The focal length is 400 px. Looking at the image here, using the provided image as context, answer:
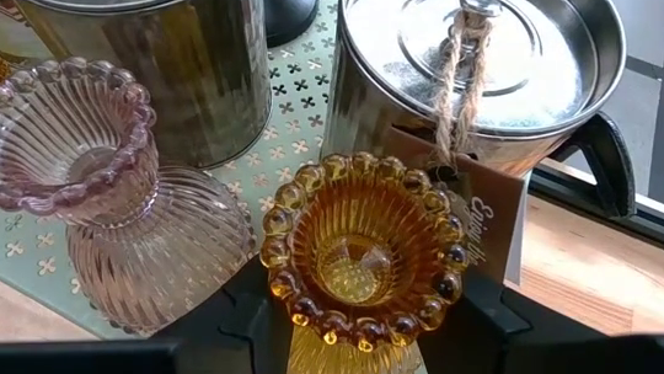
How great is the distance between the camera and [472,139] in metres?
0.100

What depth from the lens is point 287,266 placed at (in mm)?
74

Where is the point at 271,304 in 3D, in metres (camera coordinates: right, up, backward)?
(-0.011, -0.021, -0.071)

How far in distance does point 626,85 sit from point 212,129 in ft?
6.205

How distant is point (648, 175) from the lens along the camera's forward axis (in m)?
1.403

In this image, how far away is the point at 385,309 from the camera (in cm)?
7.8

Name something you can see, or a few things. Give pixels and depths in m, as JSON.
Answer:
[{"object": "amber holder", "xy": [360, 257], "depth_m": 0.094}, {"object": "shelf", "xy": [284, 108], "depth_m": 0.199}]

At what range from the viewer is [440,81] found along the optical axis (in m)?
0.104

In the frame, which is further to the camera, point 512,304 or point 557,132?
point 557,132

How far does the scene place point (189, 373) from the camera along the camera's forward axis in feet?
0.118

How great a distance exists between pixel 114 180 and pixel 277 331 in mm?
42

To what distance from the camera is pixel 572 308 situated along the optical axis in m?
0.310

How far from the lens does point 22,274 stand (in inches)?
5.92

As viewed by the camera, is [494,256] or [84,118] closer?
[84,118]

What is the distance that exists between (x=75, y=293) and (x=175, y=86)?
9.2 cm

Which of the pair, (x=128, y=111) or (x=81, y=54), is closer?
(x=128, y=111)

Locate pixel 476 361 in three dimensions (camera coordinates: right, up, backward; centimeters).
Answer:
(2.4, -2.9, -6.8)

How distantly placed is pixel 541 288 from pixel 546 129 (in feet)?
0.839
